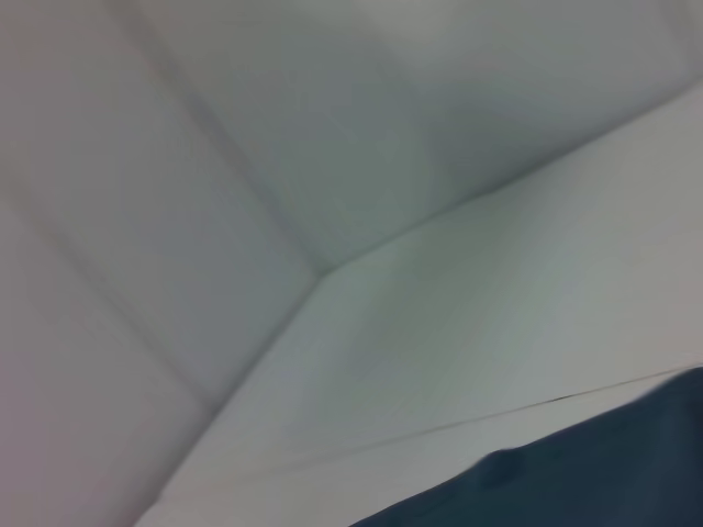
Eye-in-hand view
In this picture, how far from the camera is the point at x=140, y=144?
Approximately 116.5 centimeters.
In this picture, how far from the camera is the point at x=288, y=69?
Approximately 118.1 centimeters.
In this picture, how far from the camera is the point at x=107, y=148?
Approximately 112.5 centimeters.
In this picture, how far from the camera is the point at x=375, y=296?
Approximately 112.1 centimeters.
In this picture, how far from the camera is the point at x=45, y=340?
Approximately 100.9 centimeters.
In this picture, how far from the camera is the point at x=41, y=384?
Approximately 99.4 centimeters.
